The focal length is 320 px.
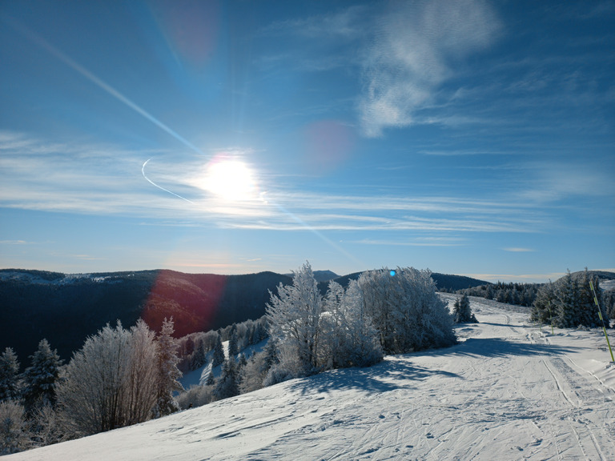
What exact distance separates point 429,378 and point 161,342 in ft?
78.3

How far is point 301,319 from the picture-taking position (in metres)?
18.0

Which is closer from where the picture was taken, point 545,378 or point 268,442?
point 268,442

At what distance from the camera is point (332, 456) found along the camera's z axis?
5039 millimetres

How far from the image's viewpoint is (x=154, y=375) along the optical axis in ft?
72.3

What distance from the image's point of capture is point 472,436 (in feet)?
18.7

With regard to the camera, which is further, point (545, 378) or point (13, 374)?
point (13, 374)

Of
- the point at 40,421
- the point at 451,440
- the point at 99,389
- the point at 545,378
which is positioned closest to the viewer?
the point at 451,440

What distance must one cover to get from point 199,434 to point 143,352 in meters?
17.3

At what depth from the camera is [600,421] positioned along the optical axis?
6.15 meters

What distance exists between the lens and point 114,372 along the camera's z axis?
59.8ft

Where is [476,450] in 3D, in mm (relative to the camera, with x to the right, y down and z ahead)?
(2766, 3590, 5152)

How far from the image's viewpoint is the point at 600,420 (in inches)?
244

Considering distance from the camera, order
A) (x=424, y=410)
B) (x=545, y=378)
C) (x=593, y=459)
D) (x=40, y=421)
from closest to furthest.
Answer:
(x=593, y=459), (x=424, y=410), (x=545, y=378), (x=40, y=421)

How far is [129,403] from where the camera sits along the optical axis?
19.2 meters

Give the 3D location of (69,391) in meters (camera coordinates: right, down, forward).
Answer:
(-13.70, 9.28, 18.14)

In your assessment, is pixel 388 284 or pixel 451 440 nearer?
pixel 451 440

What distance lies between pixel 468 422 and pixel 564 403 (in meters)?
3.09

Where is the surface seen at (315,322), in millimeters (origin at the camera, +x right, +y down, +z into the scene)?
(436, 5301, 18078)

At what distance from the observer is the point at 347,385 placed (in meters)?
11.7

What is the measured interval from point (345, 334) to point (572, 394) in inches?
420

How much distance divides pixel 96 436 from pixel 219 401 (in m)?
4.18

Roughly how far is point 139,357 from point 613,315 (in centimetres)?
8689
